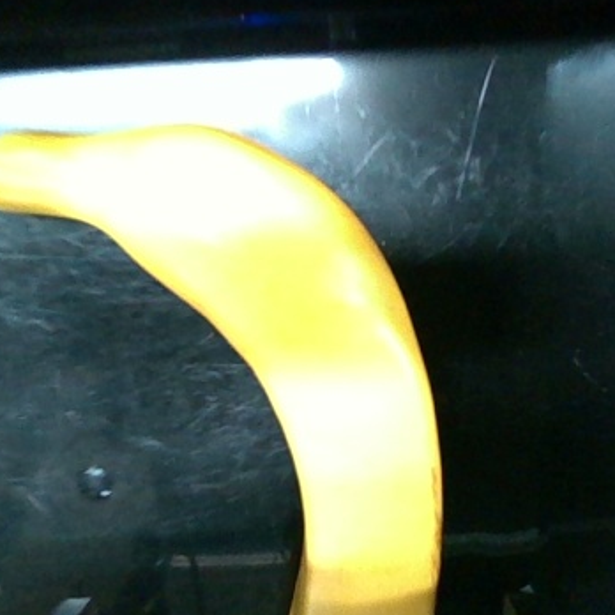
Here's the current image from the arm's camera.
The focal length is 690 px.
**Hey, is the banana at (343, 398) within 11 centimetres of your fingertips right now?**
Yes

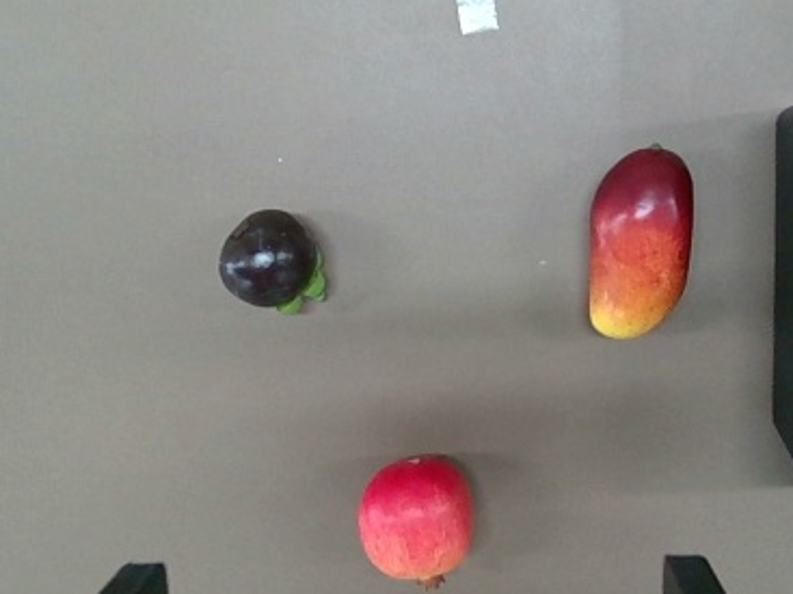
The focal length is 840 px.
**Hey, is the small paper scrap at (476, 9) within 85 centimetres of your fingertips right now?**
Yes

